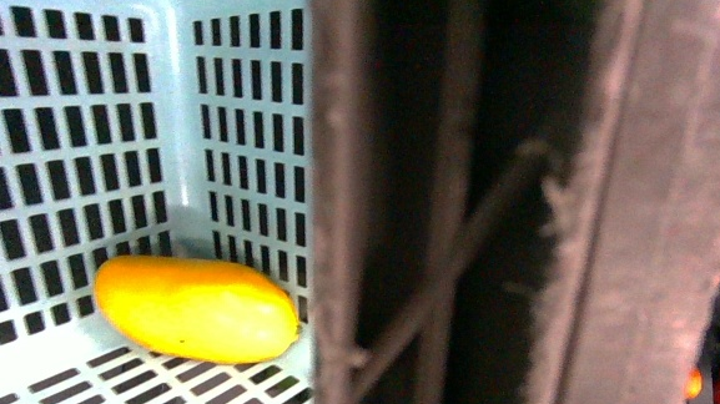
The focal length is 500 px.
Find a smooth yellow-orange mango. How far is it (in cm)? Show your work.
Location: (195, 309)
Edges: (94, 295), (300, 322)
Size in the image = sqrt((300 - 94)**2 + (322 - 295)**2) = 208 px
Actual size ~ 11.6 cm
Depth = focal length * actual size / size in the image = 500 * 11.6 / 208 = 27.9 cm
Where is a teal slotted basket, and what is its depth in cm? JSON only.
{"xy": [75, 97], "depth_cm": 25.4}
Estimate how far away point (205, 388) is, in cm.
27.5
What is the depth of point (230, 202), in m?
0.30
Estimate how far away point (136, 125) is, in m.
0.28
